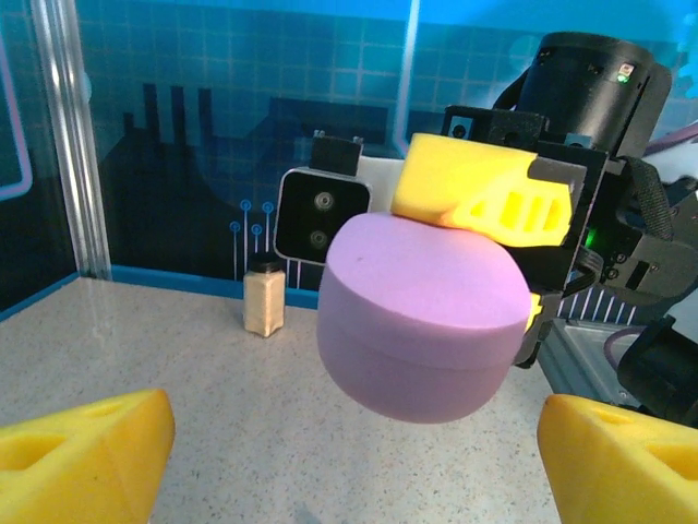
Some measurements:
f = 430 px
I'm curious how wide the lilac charging case is.
3.9 centimeters

